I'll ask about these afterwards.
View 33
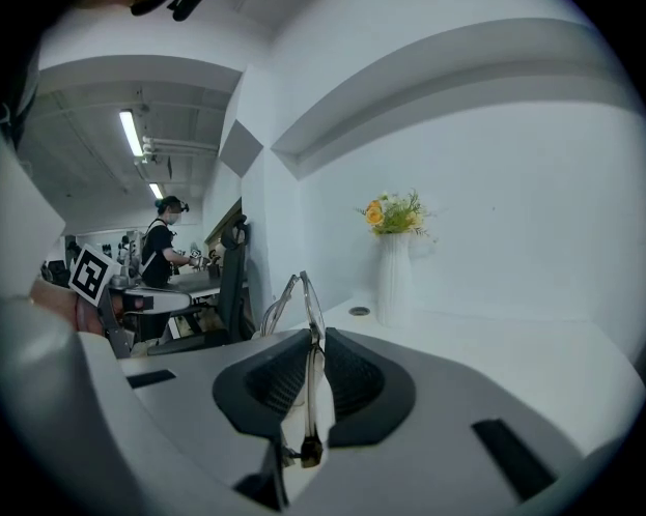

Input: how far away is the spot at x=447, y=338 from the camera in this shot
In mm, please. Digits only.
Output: 292
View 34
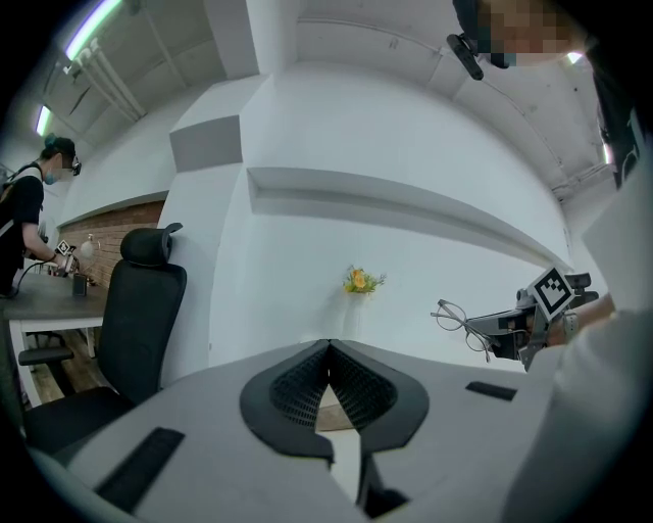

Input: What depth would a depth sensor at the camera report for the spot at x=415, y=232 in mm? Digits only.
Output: 768
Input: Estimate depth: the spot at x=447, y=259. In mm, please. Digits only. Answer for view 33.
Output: 365
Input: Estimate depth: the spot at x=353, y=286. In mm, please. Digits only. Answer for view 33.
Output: 608
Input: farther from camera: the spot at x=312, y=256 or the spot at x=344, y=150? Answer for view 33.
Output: spot at x=312, y=256
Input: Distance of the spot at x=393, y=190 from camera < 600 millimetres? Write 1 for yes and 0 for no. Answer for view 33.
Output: 1
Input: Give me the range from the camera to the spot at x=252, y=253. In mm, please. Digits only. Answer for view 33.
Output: 845
